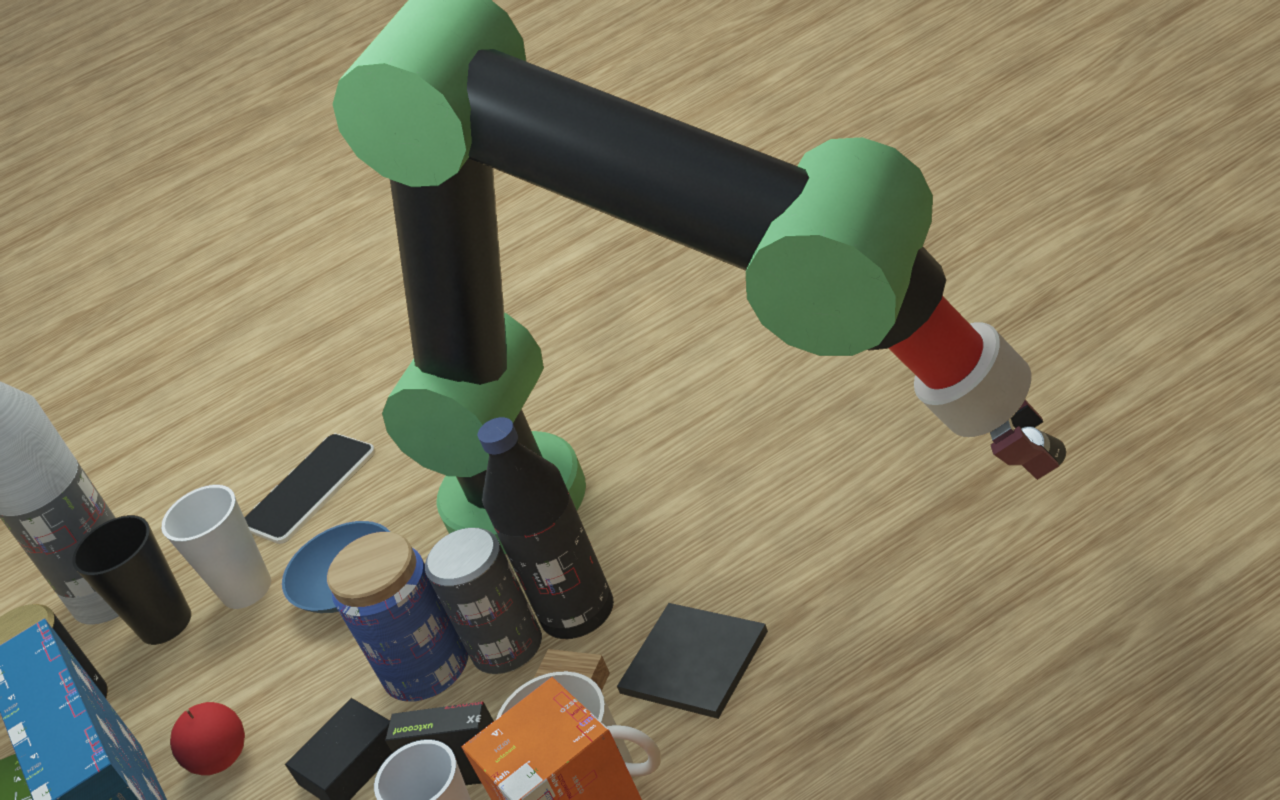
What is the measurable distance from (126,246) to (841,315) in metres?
1.401

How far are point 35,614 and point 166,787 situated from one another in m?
0.207

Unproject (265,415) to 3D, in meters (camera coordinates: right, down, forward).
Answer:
(-0.422, 0.017, 1.801)

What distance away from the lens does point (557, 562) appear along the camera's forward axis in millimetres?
1343

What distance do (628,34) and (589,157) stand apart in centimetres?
117.1

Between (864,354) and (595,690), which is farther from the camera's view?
(864,354)

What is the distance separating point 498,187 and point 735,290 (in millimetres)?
455

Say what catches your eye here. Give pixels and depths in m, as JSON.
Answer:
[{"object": "box", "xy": [342, 753], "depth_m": 1.330}, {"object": "bottle", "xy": [543, 535], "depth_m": 1.322}]

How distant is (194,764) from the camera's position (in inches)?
53.71

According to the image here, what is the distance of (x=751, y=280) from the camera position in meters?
1.124

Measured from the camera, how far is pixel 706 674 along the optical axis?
1310 millimetres

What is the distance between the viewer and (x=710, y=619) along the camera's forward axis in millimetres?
1356

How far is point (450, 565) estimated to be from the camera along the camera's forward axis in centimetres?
133.0

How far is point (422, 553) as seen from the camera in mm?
1543

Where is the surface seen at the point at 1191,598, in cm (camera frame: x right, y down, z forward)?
(42.8, 15.4, 124.2)

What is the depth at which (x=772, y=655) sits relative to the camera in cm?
131.9

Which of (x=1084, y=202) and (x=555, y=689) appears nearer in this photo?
(x=555, y=689)
